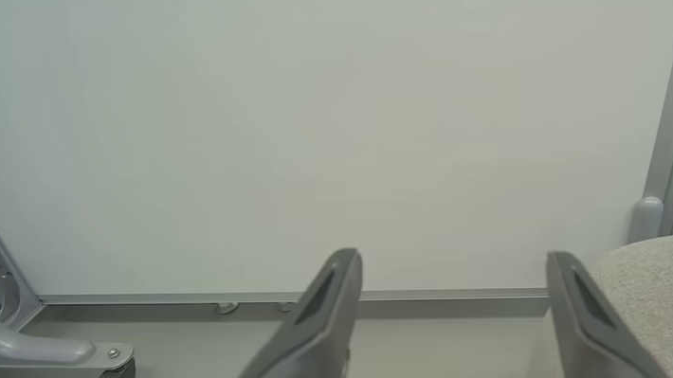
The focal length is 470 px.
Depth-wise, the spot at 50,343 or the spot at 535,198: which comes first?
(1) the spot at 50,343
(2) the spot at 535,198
(2) the spot at 535,198
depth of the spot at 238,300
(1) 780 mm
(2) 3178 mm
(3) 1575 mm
(1) 780 mm
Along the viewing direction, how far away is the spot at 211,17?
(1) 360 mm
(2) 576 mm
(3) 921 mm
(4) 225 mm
(2) 576 mm
